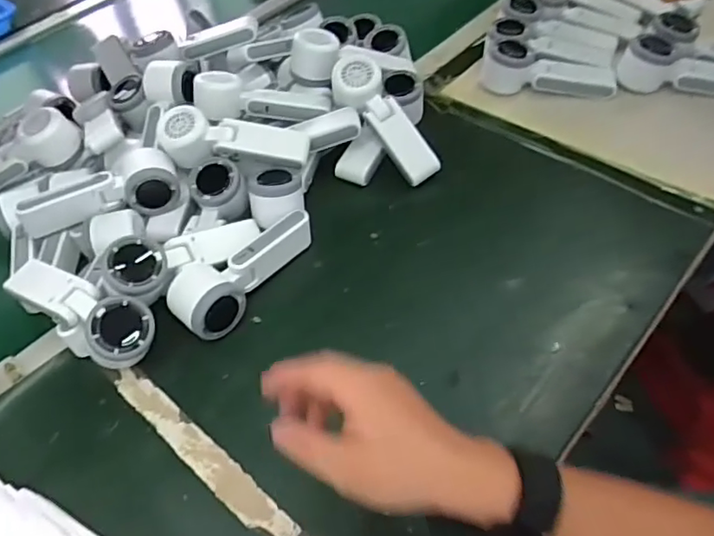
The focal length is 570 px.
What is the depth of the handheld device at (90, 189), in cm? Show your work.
Endpoints: (27, 236), (175, 167)
Real size: about 18.0 cm
Apparent size = sqrt((175 - 27)^2 + (236 - 167)^2) = 163 px
Depth = focal length * real size / apparent size = 570 * 18.0 / 163 = 62.9 cm
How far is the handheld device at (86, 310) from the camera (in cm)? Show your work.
Endpoints: (3, 285), (151, 344)
Real size: about 15.0 cm
Apparent size = sqrt((151 - 3)^2 + (344 - 285)^2) = 159 px
Depth = focal length * real size / apparent size = 570 * 15.0 / 159 = 53.8 cm
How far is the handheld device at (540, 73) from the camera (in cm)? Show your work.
Endpoints: (480, 69), (614, 72)
Real size: about 17.5 cm
Apparent size = sqrt((614 - 480)^2 + (72 - 69)^2) = 134 px
Depth = focal length * real size / apparent size = 570 * 17.5 / 134 = 74.4 cm
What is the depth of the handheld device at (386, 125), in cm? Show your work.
Endpoints: (338, 60), (418, 186)
Real size: about 17.3 cm
Apparent size = sqrt((418 - 338)^2 + (186 - 60)^2) = 149 px
Depth = focal length * real size / apparent size = 570 * 17.3 / 149 = 66.2 cm
